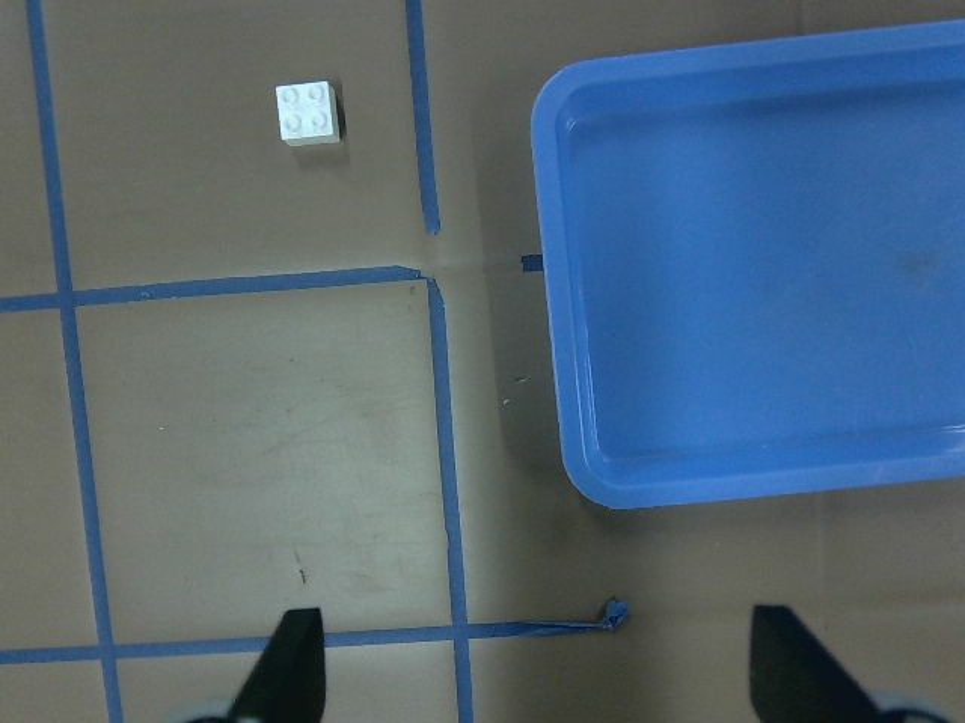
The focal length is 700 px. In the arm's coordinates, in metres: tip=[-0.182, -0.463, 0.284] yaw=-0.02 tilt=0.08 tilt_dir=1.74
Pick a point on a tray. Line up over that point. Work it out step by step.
Tray: at (555, 303)
Going straight down, the gripper lands at: (516, 435)
Gap right in the picture ≈ 0.024 m
Gap up in the picture ≈ 0.083 m
Picture right, in the arm's axes = (cos(yaw), sin(yaw)) = (cos(-0.02), sin(-0.02)) = (1.000, -0.020)
Picture up, in the arm's axes = (-sin(yaw), cos(yaw)) = (0.020, 1.000)
Move = gap right · picture right + gap up · picture up = 0.024 · (1.000, -0.020) + 0.083 · (0.020, 1.000) = (0.026, 0.083) m
Goal = tip + move = (-0.182, -0.463) + (0.026, 0.083) = (-0.156, -0.380) m
Distance to move = √(0.026² + 0.083²) = 0.087 m
Already lined up (within 0.02 m)? 0.087 ≥ 0.02, so no
